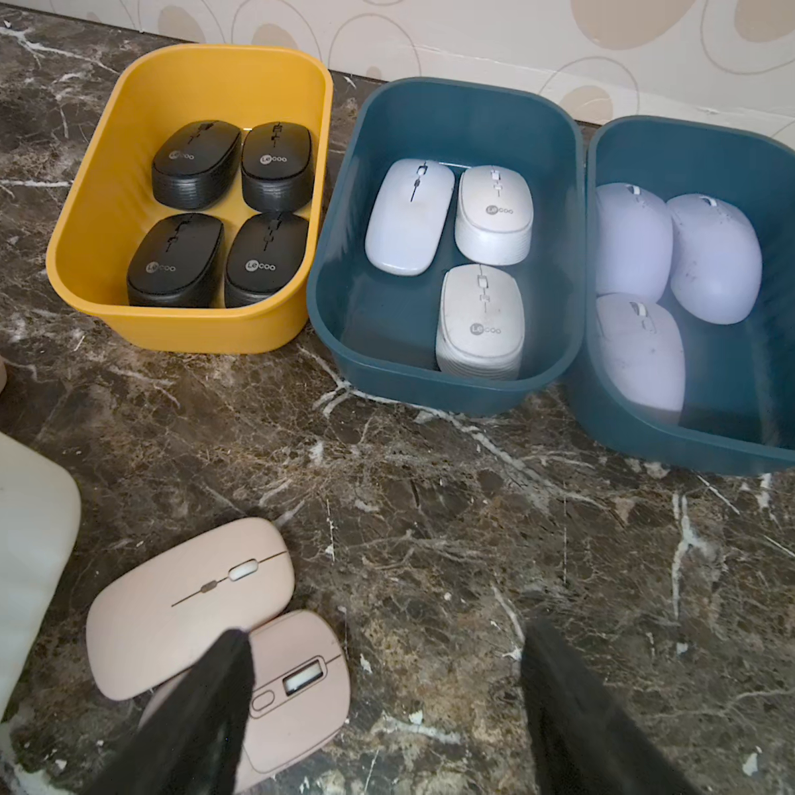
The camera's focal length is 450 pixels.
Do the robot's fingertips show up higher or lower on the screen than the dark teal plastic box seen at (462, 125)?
In the picture, the robot's fingertips appear lower than the dark teal plastic box seen at (462, 125).
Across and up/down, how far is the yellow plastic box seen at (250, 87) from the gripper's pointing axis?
The sideways and vertical offset from the gripper's axis to the yellow plastic box seen at (250, 87) is 11.9 cm left and 13.7 cm up.
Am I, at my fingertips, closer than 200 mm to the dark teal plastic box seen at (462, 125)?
No
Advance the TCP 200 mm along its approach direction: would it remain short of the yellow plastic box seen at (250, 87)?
Yes
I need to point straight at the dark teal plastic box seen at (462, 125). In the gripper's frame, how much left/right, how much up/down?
It's 5.8 cm right and 10.8 cm up in the gripper's frame.
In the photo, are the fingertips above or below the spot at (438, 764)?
In the photo, the fingertips are above the spot at (438, 764).
